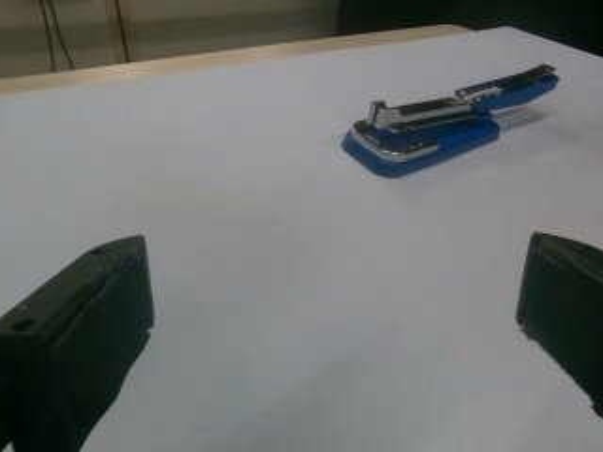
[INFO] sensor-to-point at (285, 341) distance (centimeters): 17.9
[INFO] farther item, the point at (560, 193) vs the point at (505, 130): point at (505, 130)
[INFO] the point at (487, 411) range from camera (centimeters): 16.3
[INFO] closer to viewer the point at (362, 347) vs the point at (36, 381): point at (36, 381)
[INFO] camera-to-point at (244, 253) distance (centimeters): 21.8
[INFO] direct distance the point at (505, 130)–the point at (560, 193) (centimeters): 9.0
